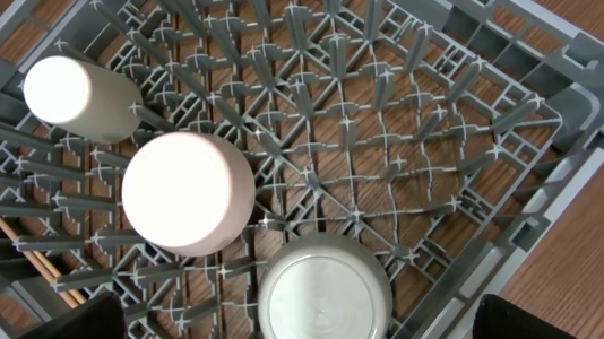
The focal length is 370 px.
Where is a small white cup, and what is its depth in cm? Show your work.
Pixel: (80, 96)
Opposite edges: (70, 131), (95, 65)
Span in the image = √((95 - 70)² + (131 - 65)²) = 71 px
Actual span ≈ 6.1 cm
Depth = focal length · actual span / span in the image = 370 · 6.1 / 71 = 31.8 cm
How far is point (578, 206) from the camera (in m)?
0.352
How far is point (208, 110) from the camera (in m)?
0.401
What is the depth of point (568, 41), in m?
0.284
